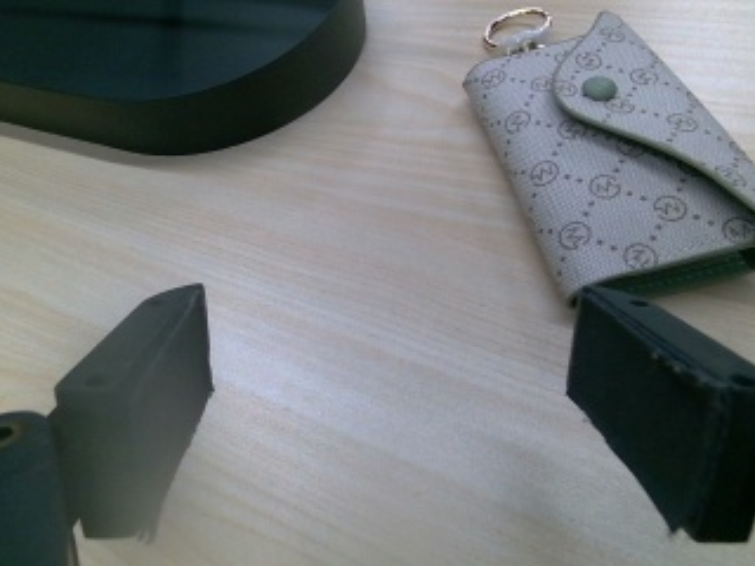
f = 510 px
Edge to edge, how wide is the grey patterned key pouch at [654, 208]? approx. 2.4 inches
